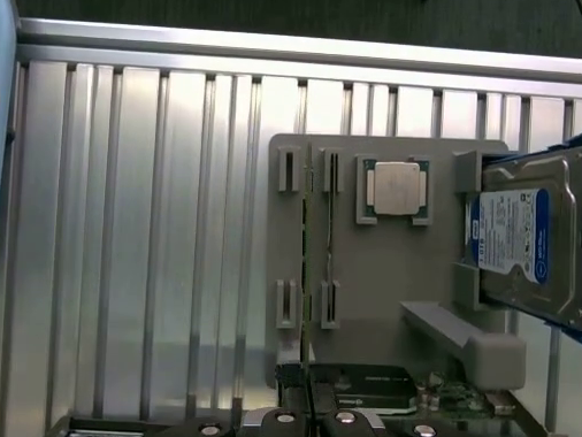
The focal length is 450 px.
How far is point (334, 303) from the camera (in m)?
0.366
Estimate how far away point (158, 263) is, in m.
0.387
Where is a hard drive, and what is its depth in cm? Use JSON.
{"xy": [543, 223], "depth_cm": 27.7}
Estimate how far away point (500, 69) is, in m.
0.401
